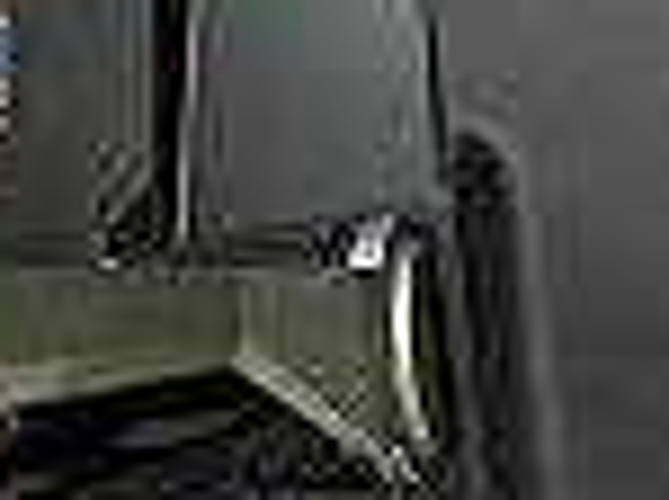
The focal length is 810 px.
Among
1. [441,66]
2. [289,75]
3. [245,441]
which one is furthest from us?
[289,75]

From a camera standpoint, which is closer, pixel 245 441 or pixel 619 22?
pixel 245 441

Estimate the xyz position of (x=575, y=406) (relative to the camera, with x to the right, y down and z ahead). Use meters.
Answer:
(0.115, 0.074, 0.389)

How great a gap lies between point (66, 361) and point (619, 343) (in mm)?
275

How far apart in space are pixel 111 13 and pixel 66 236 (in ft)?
0.504

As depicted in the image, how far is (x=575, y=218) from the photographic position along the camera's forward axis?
39.5 centimetres

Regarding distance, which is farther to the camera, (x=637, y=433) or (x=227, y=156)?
(x=227, y=156)

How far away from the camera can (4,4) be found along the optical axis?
0.583m

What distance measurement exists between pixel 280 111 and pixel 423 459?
0.255 metres

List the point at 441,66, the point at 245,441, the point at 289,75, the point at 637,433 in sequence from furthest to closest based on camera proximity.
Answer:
the point at 289,75, the point at 441,66, the point at 637,433, the point at 245,441

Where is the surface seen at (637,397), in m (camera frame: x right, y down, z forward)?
(0.140, 0.068, 0.377)

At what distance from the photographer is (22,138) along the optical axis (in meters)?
0.554

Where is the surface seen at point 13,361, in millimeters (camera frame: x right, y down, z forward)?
(-71, 24, 180)

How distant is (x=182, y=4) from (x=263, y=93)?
92 millimetres

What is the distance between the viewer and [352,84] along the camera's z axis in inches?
19.37

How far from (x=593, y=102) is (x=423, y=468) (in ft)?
0.651

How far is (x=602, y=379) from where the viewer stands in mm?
388

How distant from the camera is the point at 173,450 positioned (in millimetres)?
248

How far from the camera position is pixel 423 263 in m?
0.374

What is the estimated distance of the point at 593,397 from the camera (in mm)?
382

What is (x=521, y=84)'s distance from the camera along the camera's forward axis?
0.415 metres

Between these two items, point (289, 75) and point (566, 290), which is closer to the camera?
point (566, 290)

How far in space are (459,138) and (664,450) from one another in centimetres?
17.9
